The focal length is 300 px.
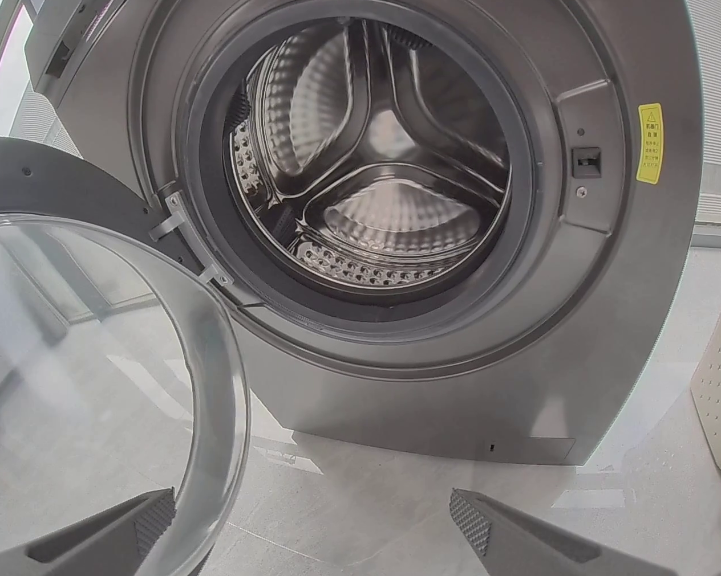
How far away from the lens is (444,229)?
21.26 inches

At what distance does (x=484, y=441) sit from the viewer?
1.330ft

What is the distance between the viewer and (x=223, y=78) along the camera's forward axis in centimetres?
21.0

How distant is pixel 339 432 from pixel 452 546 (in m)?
0.286

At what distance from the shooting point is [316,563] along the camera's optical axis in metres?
0.359

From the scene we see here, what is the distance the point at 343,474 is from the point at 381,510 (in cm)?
10.7

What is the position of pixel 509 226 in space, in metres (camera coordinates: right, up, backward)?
(0.117, 0.051, -0.230)

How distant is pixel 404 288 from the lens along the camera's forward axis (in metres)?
0.379

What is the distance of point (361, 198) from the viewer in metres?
0.566

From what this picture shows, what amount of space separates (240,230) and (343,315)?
166mm

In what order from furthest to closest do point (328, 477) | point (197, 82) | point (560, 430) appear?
point (328, 477) > point (560, 430) > point (197, 82)

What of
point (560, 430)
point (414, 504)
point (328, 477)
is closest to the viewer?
point (560, 430)

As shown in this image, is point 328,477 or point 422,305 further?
point 328,477

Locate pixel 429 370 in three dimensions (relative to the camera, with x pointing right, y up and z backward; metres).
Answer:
(0.085, -0.096, -0.350)

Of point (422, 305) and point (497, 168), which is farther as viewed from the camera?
point (497, 168)

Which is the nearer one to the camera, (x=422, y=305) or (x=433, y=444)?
(x=422, y=305)

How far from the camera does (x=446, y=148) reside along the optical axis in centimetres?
46.7

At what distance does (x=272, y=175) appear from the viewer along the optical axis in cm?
58.4

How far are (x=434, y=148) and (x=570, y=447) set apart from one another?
499 mm

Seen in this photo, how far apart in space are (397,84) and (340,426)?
0.577m

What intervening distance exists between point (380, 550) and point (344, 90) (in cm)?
74.3

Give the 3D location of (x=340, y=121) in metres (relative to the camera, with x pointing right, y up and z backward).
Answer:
(-0.025, 0.282, -0.480)

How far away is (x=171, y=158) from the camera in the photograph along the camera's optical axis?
0.268 m
